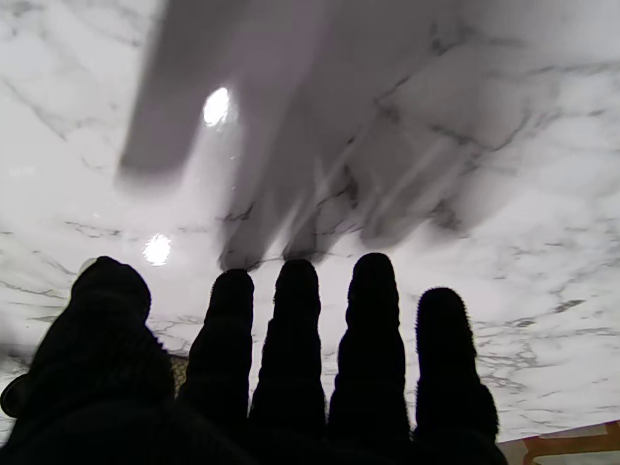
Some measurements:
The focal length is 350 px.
Prompt: what depth is the spot at pixel (347, 39) at
Response: 9.4cm

Prompt: the depth at the spot at pixel (514, 76)?
Response: 10.3cm

Prompt: what depth is the spot at pixel (328, 285) at
Response: 18.0cm

Prompt: hey which is further back, the spot at pixel (17, 132) or the spot at pixel (439, 235)
Response: the spot at pixel (439, 235)

